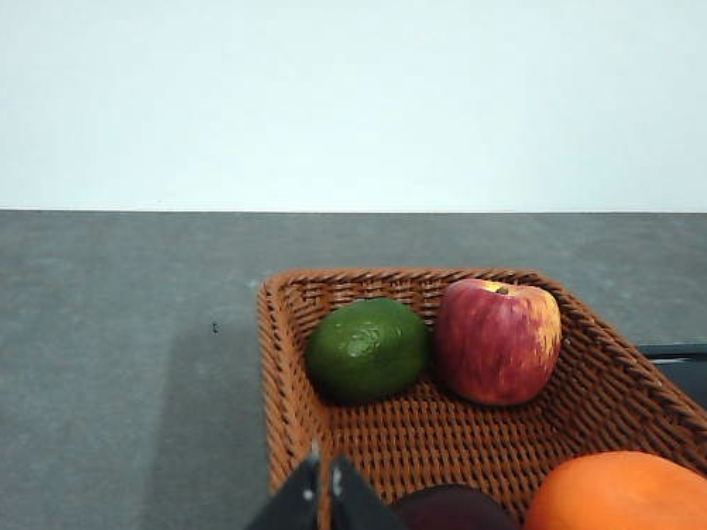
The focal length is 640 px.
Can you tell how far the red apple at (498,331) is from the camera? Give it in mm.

approximately 344 mm

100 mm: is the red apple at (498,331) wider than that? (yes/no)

no

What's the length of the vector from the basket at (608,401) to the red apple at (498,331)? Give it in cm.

approximately 6.6 cm

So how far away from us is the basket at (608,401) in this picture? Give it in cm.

approximately 33.5 cm

